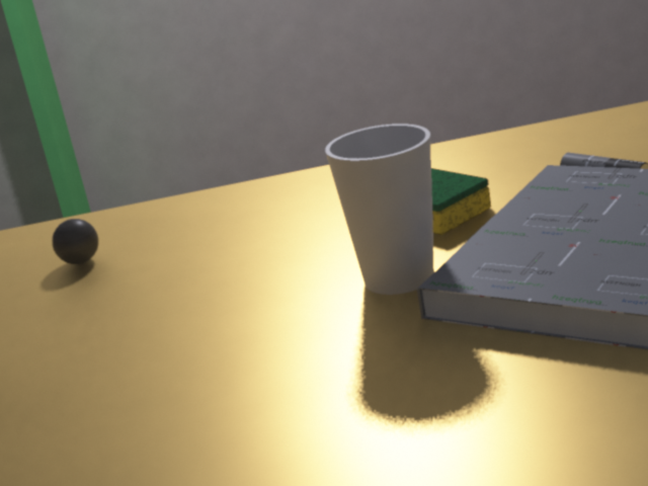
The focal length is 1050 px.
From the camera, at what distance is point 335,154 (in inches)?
28.19

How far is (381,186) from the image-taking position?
2.225ft

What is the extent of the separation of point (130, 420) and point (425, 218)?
23.5 cm

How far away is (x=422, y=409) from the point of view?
58.1cm

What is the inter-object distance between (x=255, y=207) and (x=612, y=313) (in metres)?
0.399

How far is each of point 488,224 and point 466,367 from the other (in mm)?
159

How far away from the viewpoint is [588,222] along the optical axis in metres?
0.717

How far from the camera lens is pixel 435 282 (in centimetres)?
67.2

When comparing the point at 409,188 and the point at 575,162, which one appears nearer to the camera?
the point at 409,188

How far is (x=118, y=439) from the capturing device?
60.5cm

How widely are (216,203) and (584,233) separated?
1.216 ft

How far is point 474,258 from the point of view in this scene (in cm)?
69.5

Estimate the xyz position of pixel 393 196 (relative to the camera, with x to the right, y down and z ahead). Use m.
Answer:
(0.045, -0.030, 0.682)

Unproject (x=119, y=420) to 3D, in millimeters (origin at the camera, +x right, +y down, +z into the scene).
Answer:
(-122, 106, 625)

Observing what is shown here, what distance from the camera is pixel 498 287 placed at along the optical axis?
65.1cm

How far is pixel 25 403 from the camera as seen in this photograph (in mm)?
665

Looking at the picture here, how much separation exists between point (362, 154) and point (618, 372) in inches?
9.59

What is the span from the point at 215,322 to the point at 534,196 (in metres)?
0.252

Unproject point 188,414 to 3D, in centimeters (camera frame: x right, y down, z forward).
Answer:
(-8.0, 10.2, 61.8)
